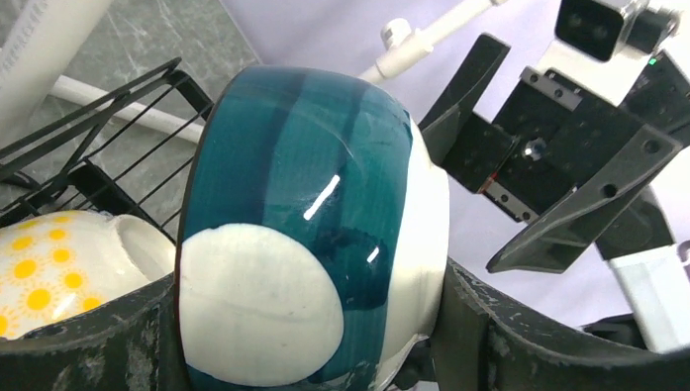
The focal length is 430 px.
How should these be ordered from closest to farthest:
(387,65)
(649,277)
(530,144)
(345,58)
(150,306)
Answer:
(150,306), (530,144), (649,277), (387,65), (345,58)

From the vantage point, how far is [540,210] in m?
0.304

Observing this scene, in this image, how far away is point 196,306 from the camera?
93 mm

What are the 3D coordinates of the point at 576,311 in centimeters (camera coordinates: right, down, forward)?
(43.5, 21.7, 79.2)

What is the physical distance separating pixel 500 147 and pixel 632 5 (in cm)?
11.0

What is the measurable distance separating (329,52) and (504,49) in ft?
1.824

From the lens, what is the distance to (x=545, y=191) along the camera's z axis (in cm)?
29.9

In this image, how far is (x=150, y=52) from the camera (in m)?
0.625

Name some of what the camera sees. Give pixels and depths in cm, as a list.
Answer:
- teal-and-white bowl (313,250): 9.2 cm

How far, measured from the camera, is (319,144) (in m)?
0.097

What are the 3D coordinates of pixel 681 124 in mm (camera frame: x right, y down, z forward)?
(240, -51, 302)

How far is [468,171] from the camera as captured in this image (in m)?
0.321

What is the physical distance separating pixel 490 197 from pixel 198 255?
27.2cm

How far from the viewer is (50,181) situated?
1.250 ft

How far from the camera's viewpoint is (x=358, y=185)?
0.096 meters

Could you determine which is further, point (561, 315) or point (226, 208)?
point (561, 315)

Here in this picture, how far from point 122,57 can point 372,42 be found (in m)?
0.404

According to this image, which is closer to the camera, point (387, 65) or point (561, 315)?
point (387, 65)
